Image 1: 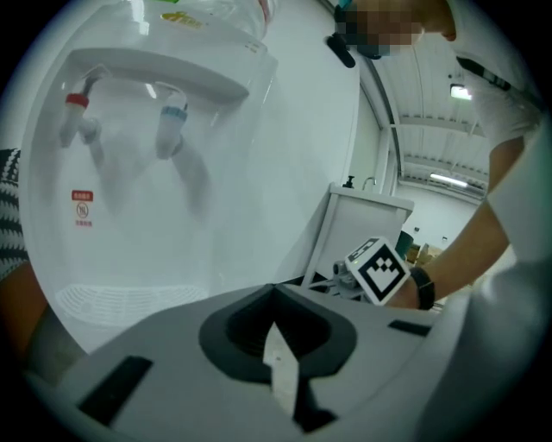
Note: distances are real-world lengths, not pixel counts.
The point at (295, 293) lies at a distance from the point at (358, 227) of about 79.1 cm.
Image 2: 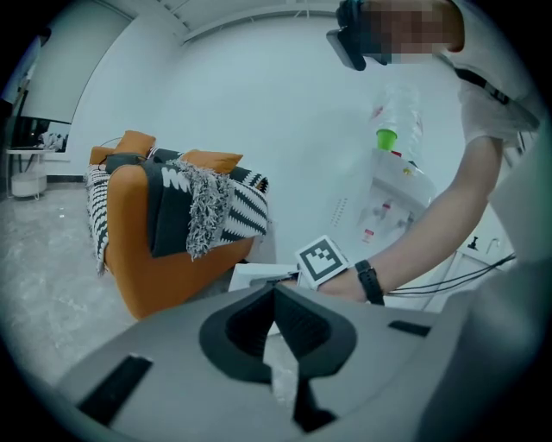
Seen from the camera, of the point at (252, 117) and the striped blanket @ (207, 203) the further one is the point at (252, 117).
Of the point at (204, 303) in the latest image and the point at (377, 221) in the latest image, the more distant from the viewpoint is the point at (377, 221) in the latest image.
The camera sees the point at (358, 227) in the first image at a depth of 71.0 cm.
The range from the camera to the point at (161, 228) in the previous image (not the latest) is 13.1 cm.
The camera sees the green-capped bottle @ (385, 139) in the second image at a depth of 30.4 cm.
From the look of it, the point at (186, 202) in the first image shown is 14.5 cm from the camera.
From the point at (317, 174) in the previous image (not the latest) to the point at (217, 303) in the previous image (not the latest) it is 77.2 cm.
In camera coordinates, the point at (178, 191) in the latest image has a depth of 20.2 cm.
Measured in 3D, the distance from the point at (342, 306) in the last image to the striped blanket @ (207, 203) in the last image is 27.5 cm.
